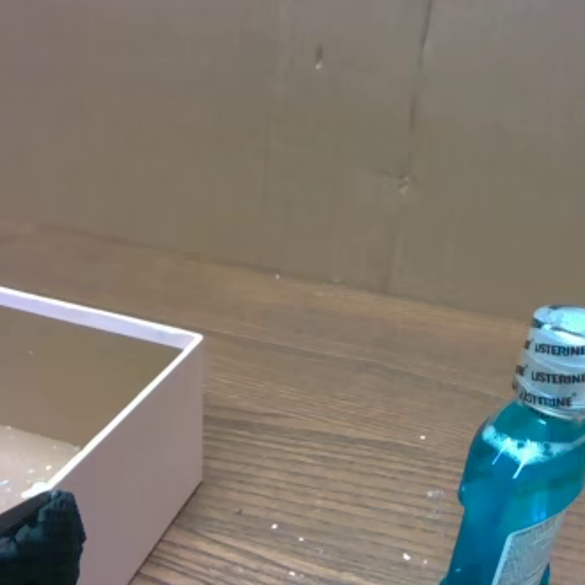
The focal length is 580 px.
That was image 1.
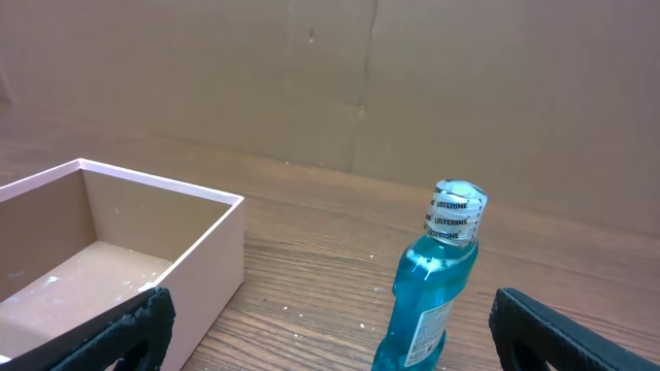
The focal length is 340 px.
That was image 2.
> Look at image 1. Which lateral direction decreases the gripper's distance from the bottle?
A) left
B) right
B
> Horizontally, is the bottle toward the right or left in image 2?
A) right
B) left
A
